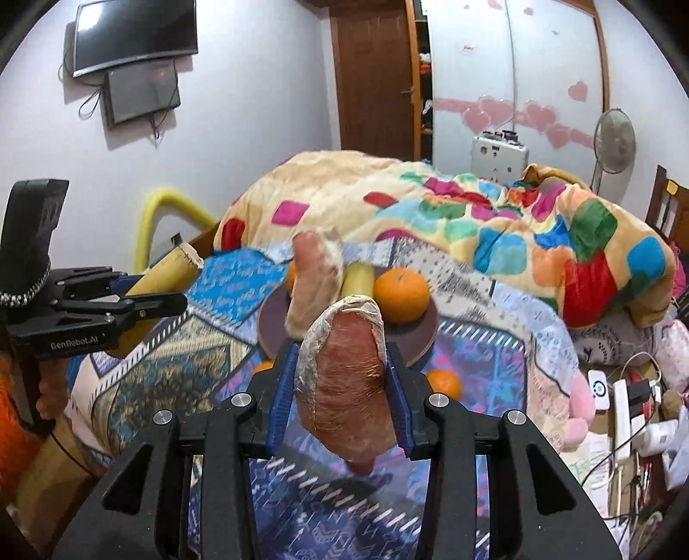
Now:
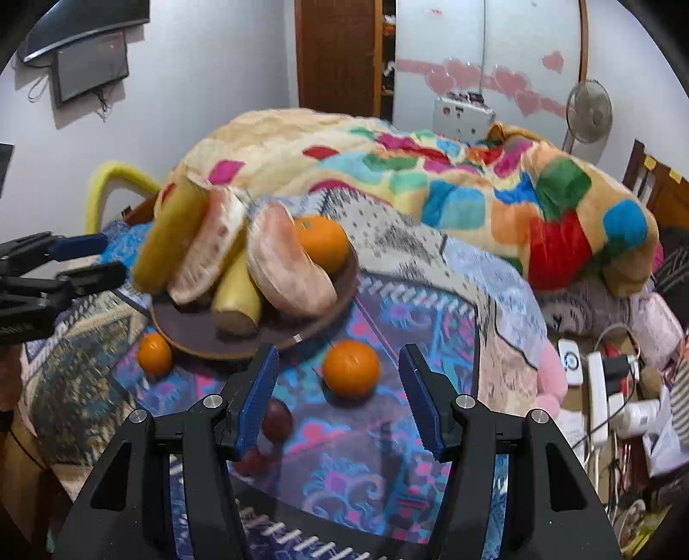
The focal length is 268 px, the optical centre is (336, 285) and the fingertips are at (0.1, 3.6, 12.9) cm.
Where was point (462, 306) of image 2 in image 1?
[514, 342]
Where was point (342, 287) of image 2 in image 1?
[427, 328]
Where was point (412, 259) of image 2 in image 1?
[475, 304]
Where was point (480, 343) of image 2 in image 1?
[528, 371]
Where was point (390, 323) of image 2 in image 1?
[462, 357]
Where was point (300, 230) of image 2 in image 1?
[395, 280]
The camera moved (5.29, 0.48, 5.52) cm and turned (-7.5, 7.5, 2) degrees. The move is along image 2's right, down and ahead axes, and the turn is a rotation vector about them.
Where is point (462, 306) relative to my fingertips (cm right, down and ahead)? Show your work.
In image 1: (514, 342)
Lens distortion: too large to triangulate
Depth by eye ≈ 21.1 cm
Right of the camera ≈ 10.9 cm
Down from the camera ≈ 1.8 cm
From the fingertips = (right, down, depth) − fingertips = (10.9, 1.8, 21.1) − (0.1, 3.6, 12.9) = (10.8, -1.8, 8.2) cm
Would closing now pinch that exact spot? no
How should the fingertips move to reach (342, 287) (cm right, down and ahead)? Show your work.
In image 1: (427, 328)
Lens distortion: too large to triangulate
Depth by eye ≈ 21.2 cm
Right of the camera = (x − centre x) × depth / focal length = (342 − 336) × 21.2 / 268 = 0.5 cm
Down from the camera = (y − centre y) × depth / focal length = (287 − 285) × 21.2 / 268 = 0.2 cm
From the fingertips = (right, down, depth) − fingertips = (0.5, 0.2, 21.2) − (0.1, 3.6, 12.9) = (0.4, -3.4, 8.3) cm
Would closing now pinch that exact spot? no
